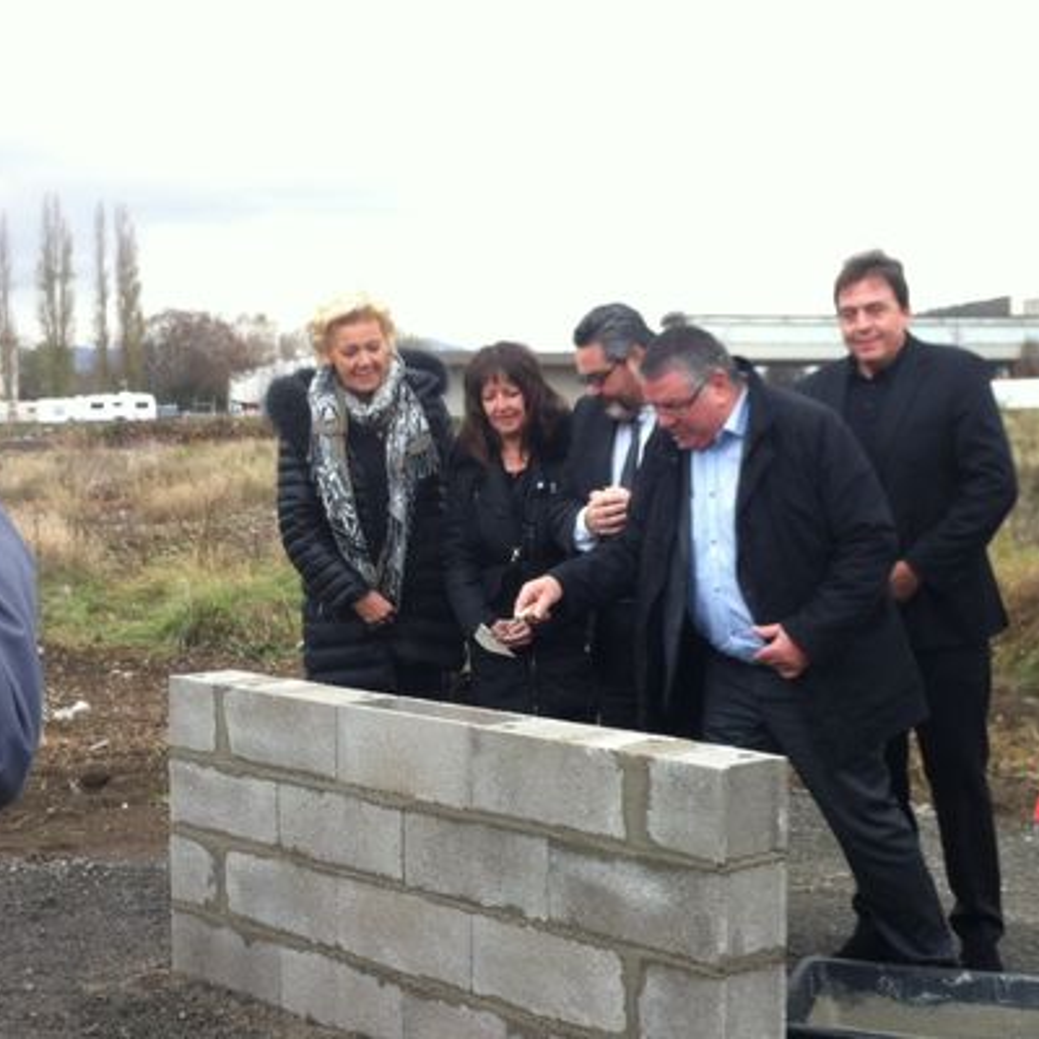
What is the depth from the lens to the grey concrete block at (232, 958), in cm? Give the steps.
Opposite edges: (170, 938), (280, 975)
Actual span parallel to the image plane ≈ 32.5 cm
Span in the image = √((280 − 170)² + (975 − 938)²) = 116 px
Focal length ≈ 1750 px
Distance = focal length × actual span ÷ span in the image = 1750 × 32.5 ÷ 116 = 490.3 cm
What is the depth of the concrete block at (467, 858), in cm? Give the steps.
Opposite edges: (403, 845), (547, 881)
Actual span parallel to the image plane ≈ 35.1 cm
Span in the image = √((547 − 403)² + (881 − 845)²) = 148 px
Distance = focal length × actual span ÷ span in the image = 1750 × 35.1 ÷ 148 = 415.0 cm
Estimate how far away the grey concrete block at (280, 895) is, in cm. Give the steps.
Opposite edges: (225, 882), (336, 911)
Actual span parallel to the image plane ≈ 31.0 cm
Span in the image = √((336 − 225)² + (911 − 882)²) = 115 px
Distance = focal length × actual span ÷ span in the image = 1750 × 31.0 ÷ 115 = 471.7 cm
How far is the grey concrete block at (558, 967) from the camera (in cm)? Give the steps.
Opposite edges: (471, 954), (625, 995)
Actual span parallel to the image plane ≈ 36.1 cm
Span in the image = √((625 − 471)² + (995 − 954)²) = 159 px
Distance = focal length × actual span ÷ span in the image = 1750 × 36.1 ÷ 159 = 397.3 cm
